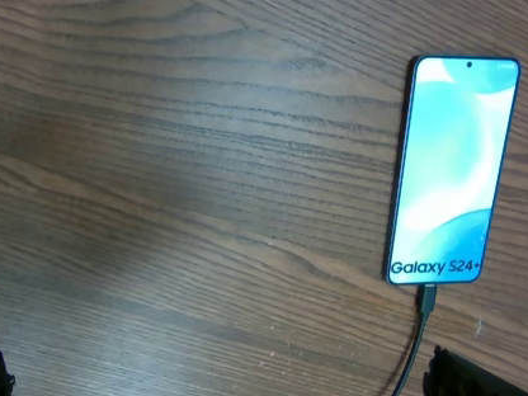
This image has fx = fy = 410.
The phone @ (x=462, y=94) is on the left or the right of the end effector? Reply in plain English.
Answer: Easy: right.
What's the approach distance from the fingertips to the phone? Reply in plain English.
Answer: I'd say 21.1 centimeters.
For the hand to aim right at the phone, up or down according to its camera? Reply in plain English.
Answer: Go up to aim at the phone.
